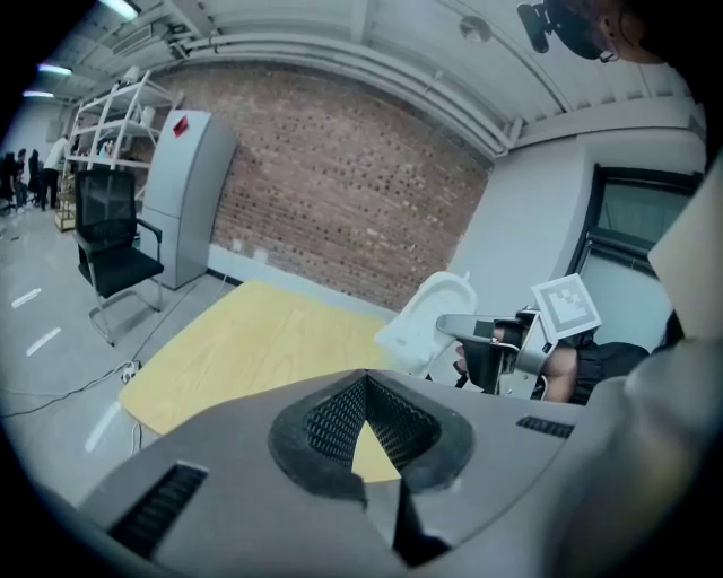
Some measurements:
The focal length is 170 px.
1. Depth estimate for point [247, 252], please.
1.56 meters
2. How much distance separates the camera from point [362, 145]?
1.33 meters
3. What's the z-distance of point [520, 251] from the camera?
1.05 meters
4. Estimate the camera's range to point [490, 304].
1.20 meters
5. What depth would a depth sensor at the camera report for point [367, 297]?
1.90 meters
